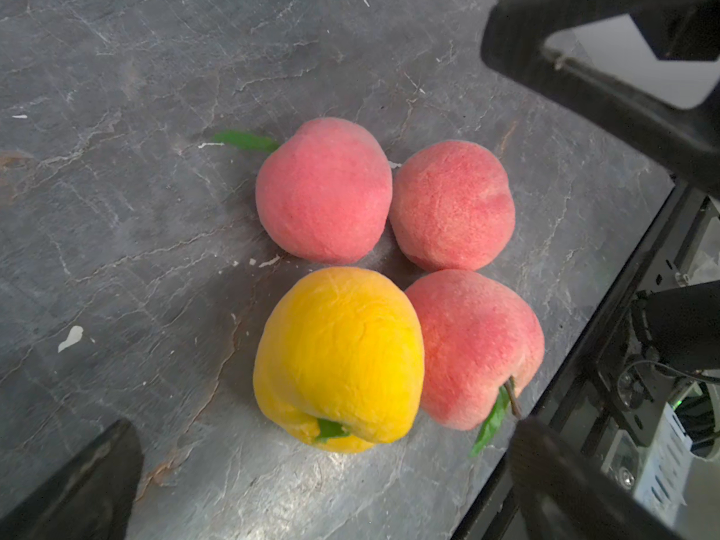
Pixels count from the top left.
Do you know how wide the fruit at x=340, y=351 is in millimetres?
70
Out of the pink-red toy peach at x=483, y=337 and the fruit at x=340, y=351, which is closer in?
fruit
